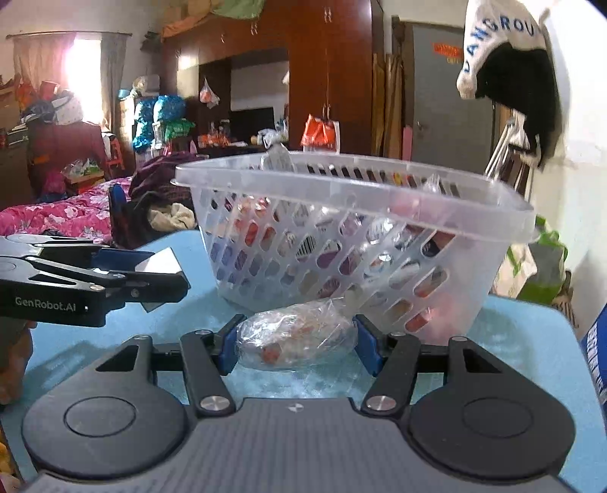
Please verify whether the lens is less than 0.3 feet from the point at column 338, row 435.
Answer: Yes
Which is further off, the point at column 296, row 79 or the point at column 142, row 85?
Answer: The point at column 142, row 85
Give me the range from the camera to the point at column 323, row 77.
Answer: 7.0 feet
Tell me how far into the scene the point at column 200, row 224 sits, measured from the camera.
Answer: 0.8 feet
